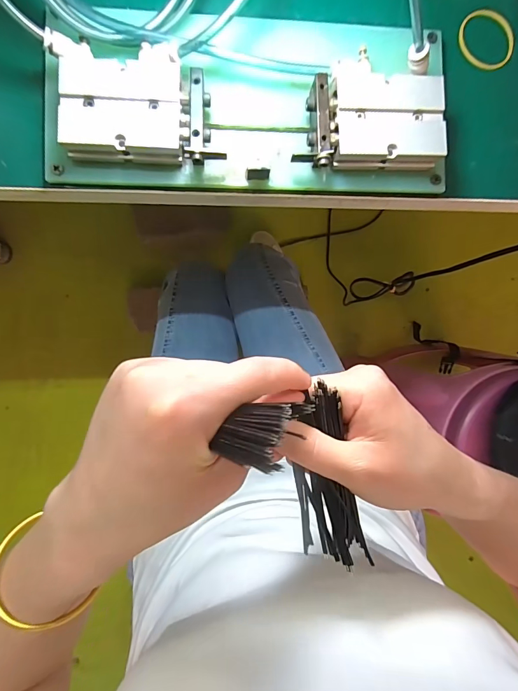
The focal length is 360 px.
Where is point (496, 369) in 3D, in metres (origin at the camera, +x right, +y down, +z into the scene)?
(0.410, 0.041, 0.622)

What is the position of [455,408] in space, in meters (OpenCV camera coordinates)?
(0.334, 0.106, 0.610)

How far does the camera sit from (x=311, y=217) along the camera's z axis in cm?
100.2

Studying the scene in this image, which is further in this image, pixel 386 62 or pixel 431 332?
pixel 431 332

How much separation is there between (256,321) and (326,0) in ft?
1.062

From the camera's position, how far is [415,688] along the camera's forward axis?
0.161 meters

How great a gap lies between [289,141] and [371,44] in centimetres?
8.6

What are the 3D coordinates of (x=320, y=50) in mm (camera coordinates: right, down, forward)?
(42, -203, 247)

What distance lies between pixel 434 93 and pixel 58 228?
3.076 feet

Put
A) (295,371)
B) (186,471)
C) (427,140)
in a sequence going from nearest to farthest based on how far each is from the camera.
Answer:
(186,471) < (295,371) < (427,140)

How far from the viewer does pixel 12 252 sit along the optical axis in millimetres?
939

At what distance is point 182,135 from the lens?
9.02 inches

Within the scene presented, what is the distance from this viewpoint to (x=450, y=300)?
105.5 centimetres

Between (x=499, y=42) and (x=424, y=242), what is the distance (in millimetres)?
656

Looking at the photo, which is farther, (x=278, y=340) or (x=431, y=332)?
(x=431, y=332)

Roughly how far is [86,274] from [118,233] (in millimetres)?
143

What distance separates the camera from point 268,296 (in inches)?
19.28

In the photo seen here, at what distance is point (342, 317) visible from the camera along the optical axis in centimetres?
100.7

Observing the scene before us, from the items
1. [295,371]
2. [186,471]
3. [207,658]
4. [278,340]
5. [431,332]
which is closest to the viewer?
[186,471]

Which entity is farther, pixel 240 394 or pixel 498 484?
pixel 498 484

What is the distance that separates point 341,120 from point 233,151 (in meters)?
0.074

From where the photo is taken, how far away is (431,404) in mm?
639

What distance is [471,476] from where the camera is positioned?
0.616 ft
